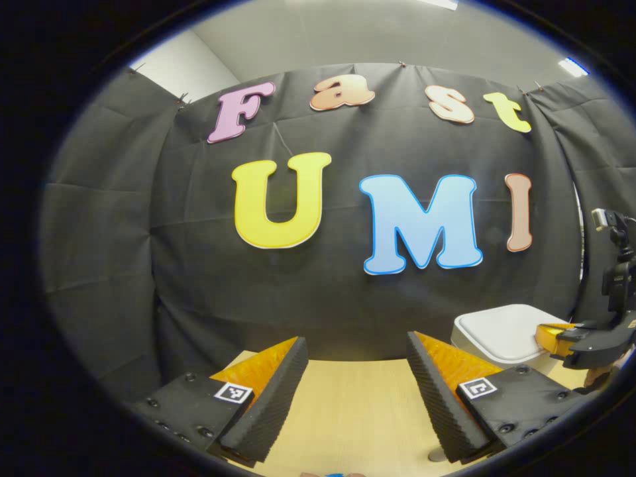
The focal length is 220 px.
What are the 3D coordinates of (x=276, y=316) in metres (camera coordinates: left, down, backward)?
(0.147, 0.291, -0.658)

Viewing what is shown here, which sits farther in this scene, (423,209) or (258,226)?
(258,226)

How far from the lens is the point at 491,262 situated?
0.460m

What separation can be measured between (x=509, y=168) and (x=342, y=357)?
94.1cm

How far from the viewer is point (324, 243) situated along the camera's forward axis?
0.636 m

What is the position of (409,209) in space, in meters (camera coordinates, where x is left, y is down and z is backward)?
(-0.254, -0.095, -0.554)

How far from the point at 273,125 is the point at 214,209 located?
41.1 cm

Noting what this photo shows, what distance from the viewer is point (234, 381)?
0.075 meters

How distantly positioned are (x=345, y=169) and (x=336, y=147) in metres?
0.099

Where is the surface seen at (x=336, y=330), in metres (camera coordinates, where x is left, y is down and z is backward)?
(-0.051, 0.338, -0.623)

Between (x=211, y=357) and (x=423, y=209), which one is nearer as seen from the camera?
(x=423, y=209)

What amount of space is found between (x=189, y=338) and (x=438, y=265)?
106.3cm

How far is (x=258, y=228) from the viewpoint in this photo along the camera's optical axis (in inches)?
26.22

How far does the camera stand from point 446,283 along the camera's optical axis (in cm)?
53.6

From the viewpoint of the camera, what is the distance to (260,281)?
26.37 inches

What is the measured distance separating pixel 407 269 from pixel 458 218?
0.756 ft

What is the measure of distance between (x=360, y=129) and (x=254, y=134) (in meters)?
0.400

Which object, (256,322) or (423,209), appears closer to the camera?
(423,209)

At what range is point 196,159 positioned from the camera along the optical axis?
756mm

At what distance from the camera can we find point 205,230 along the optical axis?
2.354 feet

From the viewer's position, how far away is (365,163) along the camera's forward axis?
23.66 inches
